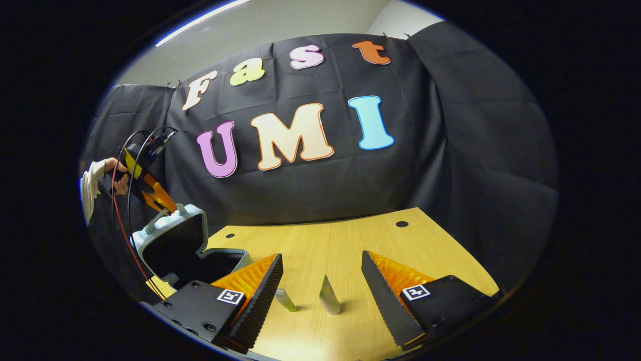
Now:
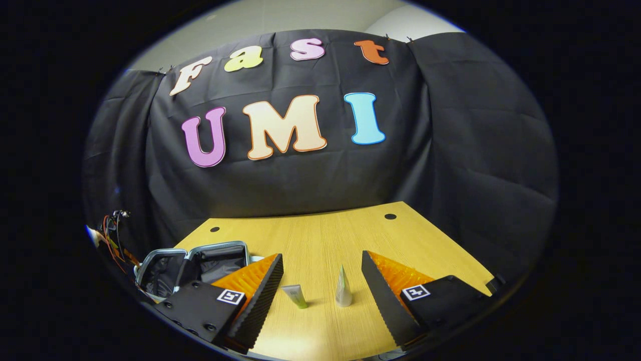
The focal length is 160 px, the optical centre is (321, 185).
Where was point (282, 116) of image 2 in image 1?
[288, 127]
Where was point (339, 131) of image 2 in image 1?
[346, 138]
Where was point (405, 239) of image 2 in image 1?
[413, 249]
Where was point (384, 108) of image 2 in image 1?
[391, 110]
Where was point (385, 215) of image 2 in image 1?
[397, 223]
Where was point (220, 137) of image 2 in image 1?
[232, 149]
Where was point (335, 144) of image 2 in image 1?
[342, 151]
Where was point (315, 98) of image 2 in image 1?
[319, 106]
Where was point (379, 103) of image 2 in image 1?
[385, 105]
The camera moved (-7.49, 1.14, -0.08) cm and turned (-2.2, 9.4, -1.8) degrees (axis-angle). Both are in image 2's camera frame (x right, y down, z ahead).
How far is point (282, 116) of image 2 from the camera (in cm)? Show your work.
In image 1: (288, 127)
Lens distortion: too large to triangulate
Depth ≈ 63.5 cm
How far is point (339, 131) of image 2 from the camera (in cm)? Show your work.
In image 1: (346, 138)
Lens distortion: too large to triangulate
Depth ≈ 67.3 cm
